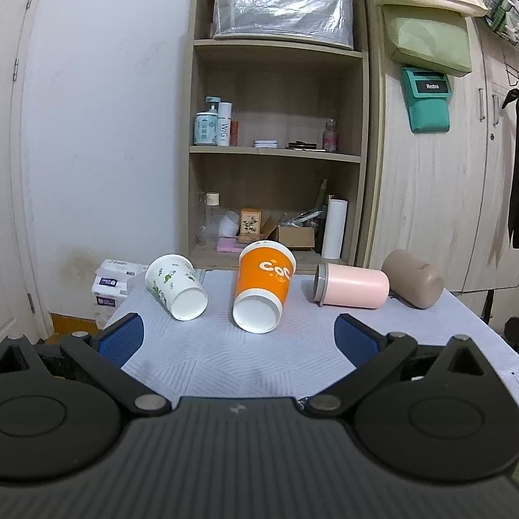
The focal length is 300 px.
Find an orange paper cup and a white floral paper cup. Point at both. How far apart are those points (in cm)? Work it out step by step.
Orange paper cup: at (262, 290), depth ≈ 35.3 cm
White floral paper cup: at (177, 290), depth ≈ 36.9 cm
Offset in the image plane ≈ 10.5 cm
Depth offset = 36.9 - 35.3 = 1.6 cm
Straight-line distance = sqrt(offset in the image plane^2 + depth offset^2) = sqrt(10.5^2 + 1.6^2) = 10.6 cm
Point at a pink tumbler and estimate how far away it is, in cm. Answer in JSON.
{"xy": [352, 286], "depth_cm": 41.5}
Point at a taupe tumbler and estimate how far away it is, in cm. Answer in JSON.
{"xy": [413, 278], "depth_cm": 42.0}
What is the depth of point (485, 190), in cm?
65.8
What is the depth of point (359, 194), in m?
0.761
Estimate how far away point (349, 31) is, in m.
0.611
